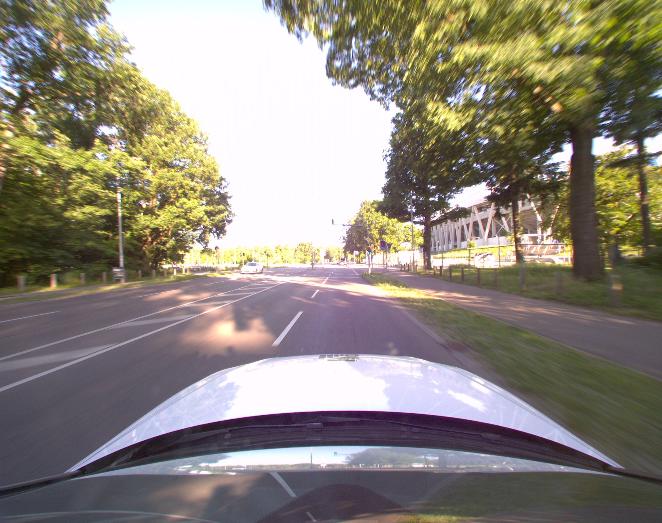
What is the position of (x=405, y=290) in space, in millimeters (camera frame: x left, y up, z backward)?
(-3329, -1456, -11848)

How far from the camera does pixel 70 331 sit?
5.48 metres

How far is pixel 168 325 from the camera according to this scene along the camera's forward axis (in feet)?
19.6

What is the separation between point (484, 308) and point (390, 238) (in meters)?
70.1

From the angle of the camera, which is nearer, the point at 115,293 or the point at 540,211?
the point at 115,293

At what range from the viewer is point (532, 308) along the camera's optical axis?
7026mm

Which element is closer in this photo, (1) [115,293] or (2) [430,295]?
(2) [430,295]

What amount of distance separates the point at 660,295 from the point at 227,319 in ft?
38.0

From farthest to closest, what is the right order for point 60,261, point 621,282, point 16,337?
point 60,261
point 621,282
point 16,337

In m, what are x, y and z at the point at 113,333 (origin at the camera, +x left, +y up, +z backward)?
(4.75, -1.55, -5.29)

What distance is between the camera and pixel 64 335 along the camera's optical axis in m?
5.14

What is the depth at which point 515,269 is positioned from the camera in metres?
16.6

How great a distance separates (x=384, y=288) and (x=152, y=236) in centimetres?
2496

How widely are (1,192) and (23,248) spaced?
11.5ft

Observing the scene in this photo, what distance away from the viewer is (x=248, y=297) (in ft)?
34.7

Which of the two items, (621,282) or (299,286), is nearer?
(621,282)

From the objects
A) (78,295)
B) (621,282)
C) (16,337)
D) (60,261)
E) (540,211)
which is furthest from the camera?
(540,211)

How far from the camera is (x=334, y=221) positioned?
27.1 metres

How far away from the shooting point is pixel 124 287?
14634 mm

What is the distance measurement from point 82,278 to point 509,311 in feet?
83.7

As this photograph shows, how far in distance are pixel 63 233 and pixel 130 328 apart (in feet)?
62.1

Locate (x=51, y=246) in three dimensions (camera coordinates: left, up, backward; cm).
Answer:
(1883, 87, -1640)

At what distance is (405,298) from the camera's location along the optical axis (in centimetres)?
962
